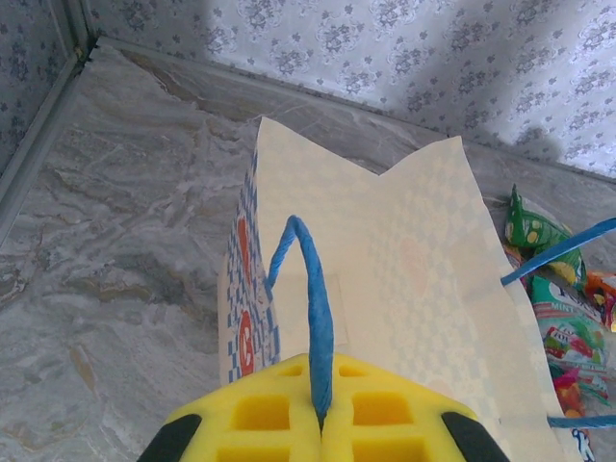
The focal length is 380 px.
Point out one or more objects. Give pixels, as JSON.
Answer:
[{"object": "mouth open", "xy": [404, 260]}]

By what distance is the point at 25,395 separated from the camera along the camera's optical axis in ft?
1.135

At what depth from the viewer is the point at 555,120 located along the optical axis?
66.5 cm

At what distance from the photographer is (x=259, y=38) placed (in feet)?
1.855

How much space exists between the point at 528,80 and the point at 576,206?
0.269m

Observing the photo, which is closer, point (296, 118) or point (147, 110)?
point (147, 110)

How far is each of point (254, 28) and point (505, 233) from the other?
497 millimetres

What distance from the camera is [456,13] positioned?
51.4cm

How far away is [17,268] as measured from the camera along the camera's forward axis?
0.390 metres

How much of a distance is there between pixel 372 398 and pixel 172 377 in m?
0.374

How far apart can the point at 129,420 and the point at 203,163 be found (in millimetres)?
314

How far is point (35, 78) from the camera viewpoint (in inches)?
19.79

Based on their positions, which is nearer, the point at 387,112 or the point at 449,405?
the point at 449,405

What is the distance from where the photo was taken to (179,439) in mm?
56

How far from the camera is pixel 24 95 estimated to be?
1.595 ft

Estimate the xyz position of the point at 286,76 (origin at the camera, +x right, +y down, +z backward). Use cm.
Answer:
(-4.4, -25.6, -62.2)

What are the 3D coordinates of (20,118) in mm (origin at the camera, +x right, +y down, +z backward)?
(-382, -147, -488)

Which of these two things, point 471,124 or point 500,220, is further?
point 471,124
